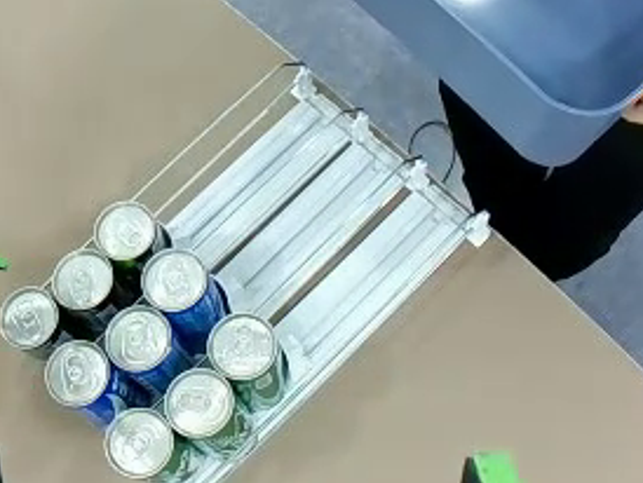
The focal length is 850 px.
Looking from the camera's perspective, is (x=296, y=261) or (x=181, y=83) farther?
(x=181, y=83)

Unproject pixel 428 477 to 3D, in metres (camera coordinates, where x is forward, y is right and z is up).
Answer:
(0.706, 0.095, -0.202)

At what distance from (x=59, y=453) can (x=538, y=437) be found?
429 millimetres

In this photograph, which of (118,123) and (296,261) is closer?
(296,261)

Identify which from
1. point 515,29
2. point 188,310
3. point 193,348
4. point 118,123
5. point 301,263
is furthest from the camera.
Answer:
point 118,123

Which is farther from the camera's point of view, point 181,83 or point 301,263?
point 181,83

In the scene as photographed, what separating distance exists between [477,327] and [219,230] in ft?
0.840

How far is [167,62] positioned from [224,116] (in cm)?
9.3

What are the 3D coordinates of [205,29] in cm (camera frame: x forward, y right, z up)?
(88.3, -12.2, 22.9)

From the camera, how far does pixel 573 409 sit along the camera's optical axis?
720mm

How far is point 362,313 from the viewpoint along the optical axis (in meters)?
0.759

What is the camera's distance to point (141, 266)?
677 millimetres

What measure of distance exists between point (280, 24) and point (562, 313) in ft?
4.422

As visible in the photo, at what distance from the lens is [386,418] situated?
2.385 ft

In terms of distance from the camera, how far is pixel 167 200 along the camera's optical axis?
0.813m

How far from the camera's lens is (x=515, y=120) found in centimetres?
54.5

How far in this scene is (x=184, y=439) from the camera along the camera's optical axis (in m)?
0.646

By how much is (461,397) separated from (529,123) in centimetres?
29.2

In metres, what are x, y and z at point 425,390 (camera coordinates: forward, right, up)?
(0.734, 0.093, -0.130)

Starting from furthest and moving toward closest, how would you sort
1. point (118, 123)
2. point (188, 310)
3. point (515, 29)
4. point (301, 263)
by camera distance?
1. point (118, 123)
2. point (301, 263)
3. point (188, 310)
4. point (515, 29)

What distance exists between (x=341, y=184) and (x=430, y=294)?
137 millimetres

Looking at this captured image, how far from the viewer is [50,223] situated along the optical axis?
811mm

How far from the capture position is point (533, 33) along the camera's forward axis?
0.591 m
